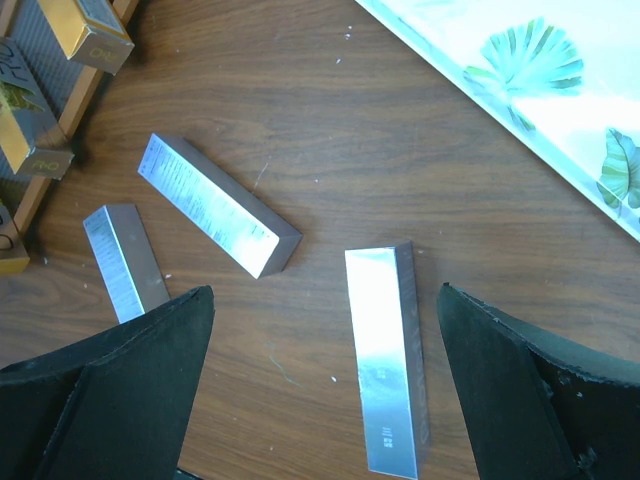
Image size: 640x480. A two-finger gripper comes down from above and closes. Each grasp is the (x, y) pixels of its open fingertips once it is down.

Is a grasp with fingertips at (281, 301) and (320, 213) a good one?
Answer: No

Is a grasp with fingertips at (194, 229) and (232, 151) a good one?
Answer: Yes

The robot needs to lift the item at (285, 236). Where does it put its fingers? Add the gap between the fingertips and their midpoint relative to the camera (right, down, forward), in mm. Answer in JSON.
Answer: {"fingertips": [[199, 232], [240, 159]], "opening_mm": 86, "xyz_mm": [-103, -47, 373]}

